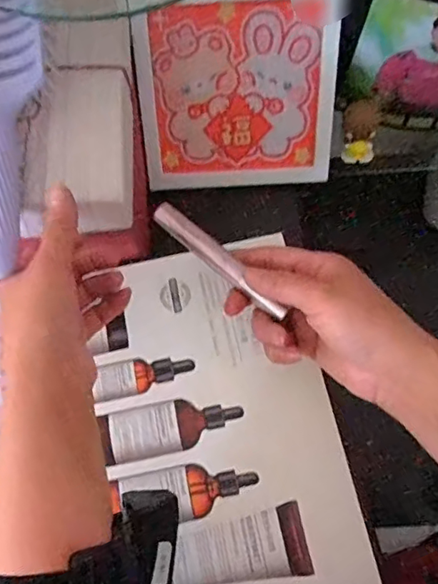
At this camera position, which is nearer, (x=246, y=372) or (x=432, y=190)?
(x=246, y=372)

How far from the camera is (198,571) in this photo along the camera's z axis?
1.186 ft

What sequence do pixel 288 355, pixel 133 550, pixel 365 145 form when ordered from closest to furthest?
pixel 133 550 < pixel 288 355 < pixel 365 145

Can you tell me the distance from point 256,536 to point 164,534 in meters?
0.076

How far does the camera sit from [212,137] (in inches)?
21.09

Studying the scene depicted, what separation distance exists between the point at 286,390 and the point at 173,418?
0.278 feet

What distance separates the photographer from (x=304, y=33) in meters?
0.488

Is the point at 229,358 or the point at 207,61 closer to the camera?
the point at 229,358

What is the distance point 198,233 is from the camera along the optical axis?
1.234 feet

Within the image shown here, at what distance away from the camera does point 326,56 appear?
1.606ft

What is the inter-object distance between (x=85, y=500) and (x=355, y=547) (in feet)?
0.616

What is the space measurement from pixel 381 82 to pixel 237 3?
0.499 feet

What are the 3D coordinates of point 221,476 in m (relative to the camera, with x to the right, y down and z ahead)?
(0.001, 0.130, 0.384)

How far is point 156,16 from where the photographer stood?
47.2cm

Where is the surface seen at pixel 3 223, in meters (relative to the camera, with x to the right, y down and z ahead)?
(-0.133, -0.042, 0.336)

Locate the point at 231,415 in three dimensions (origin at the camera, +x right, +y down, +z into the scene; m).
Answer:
(0.009, 0.090, 0.399)

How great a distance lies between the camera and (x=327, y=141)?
0.533 m

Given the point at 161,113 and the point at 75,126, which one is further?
the point at 161,113

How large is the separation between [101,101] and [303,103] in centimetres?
21.8

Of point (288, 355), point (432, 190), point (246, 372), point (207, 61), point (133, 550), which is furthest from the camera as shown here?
point (432, 190)

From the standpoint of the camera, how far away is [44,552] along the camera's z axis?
0.854 feet

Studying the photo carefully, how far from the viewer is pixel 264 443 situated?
392mm

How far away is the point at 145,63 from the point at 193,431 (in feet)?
1.054
